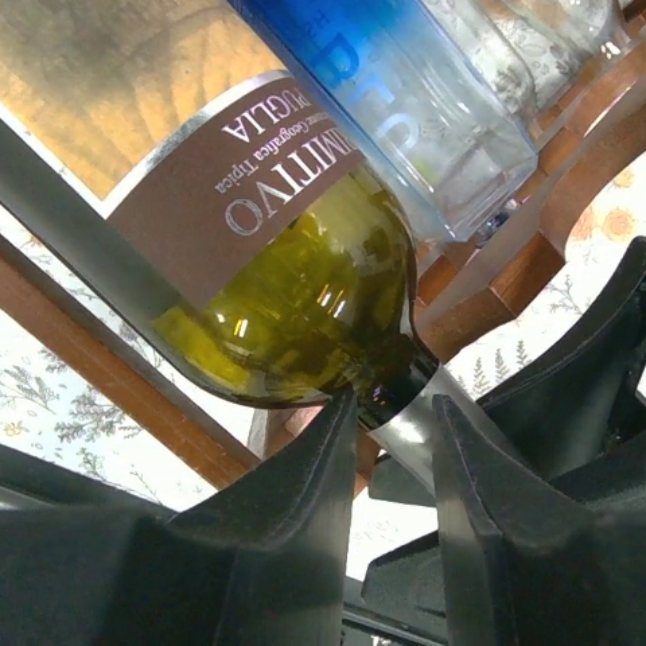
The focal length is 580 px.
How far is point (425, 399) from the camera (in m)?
0.152
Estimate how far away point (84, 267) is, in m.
0.126
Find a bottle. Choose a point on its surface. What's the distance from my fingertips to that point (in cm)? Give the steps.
Where the fingertips would meet: pixel (395, 402), depth ≈ 14.9 cm
Bottle: pixel (232, 234), depth ≈ 11.8 cm
Ahead = object depth − fingertip depth = 11.8 − 14.9 = -3.1 cm
Right of the fingertips ≈ -3.3 cm
Down from the fingertips ≈ -3.8 cm
Distance = √(ahead² + right² + down²) = √((-3.1)² + (-3.3)² + (-3.8)²) = 5.9 cm
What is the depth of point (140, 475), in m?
0.415
